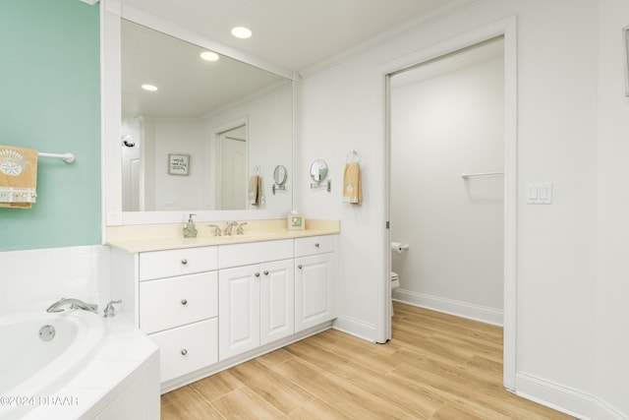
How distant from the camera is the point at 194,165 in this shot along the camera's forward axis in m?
2.58

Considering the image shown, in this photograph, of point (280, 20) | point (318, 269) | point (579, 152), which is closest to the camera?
point (579, 152)

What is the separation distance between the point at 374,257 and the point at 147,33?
2311 millimetres

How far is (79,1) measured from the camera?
78.9 inches

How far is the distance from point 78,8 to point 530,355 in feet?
11.0

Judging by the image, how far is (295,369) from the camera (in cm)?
218

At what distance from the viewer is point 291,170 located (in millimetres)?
3186

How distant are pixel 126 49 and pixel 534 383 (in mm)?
3204

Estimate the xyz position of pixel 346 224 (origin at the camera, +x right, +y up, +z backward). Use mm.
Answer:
(277, -128, -2840)

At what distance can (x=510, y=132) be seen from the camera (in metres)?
1.89

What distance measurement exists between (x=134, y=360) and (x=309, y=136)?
93.9 inches

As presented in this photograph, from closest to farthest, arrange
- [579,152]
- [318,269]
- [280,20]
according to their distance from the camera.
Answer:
1. [579,152]
2. [280,20]
3. [318,269]

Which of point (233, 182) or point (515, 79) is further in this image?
point (233, 182)

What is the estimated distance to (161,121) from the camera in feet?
7.88

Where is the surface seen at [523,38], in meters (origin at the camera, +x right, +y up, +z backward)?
(1.19, 0.97, -1.87)

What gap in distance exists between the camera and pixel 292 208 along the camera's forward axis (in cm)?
317

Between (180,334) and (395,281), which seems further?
(395,281)

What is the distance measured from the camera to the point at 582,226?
65.8 inches

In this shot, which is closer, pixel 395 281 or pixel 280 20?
pixel 280 20

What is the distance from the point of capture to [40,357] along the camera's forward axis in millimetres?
1555

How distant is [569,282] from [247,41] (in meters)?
2.69

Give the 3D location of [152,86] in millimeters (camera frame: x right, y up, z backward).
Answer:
(-1148, 880, -2326)

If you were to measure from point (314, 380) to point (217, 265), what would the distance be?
3.09 ft
